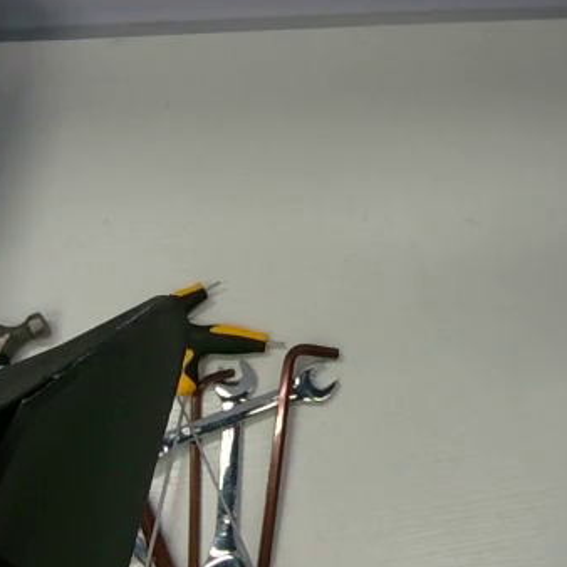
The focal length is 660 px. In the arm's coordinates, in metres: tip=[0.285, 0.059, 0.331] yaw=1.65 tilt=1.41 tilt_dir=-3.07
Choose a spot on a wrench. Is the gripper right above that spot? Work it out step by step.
Wrench: at (225, 566)
Going straight down, the gripper lands at: (362, 516)
Error right in the picture ≈ -0.086 m
Error up in the picture ≈ -0.030 m
Picture right, in the arm's axes = (cos(yaw), sin(yaw)) = (cos(1.65), sin(1.65)) = (-0.079, 0.997)
Picture up, in the arm's axes = (-sin(yaw), cos(yaw)) = (-0.997, -0.079)
Move = error right * picture right + error up * picture up = -0.086 * (-0.079, 0.997) + (-0.030) * (-0.997, -0.079) = (0.037, -0.083) m
Goal = tip + move = (0.285, 0.059) + (0.037, -0.083) = (0.322, -0.024) m
Distance to move = sqrt(0.037^2 + (-0.083)^2) = 0.091 m
Lined up (within 0.02 m)? 0.091 >= 0.02, so no
